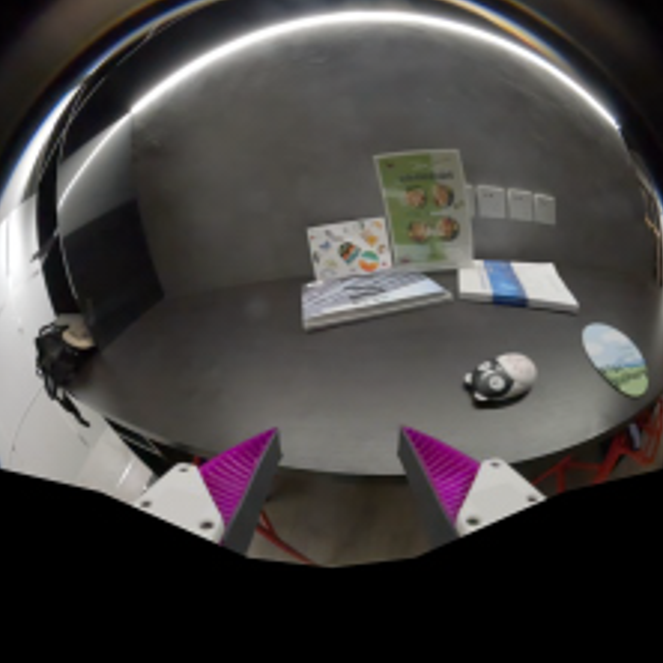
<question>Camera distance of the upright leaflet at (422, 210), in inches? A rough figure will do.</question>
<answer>Approximately 22 inches.</answer>
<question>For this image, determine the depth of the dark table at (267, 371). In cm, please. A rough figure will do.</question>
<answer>Approximately 41 centimetres.</answer>
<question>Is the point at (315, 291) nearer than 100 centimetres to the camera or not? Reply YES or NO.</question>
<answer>YES.</answer>
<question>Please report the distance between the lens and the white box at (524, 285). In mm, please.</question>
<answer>Approximately 463 millimetres.</answer>
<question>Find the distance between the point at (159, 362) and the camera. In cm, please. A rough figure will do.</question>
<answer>Approximately 49 centimetres.</answer>
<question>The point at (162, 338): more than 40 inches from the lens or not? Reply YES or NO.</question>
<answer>NO.</answer>
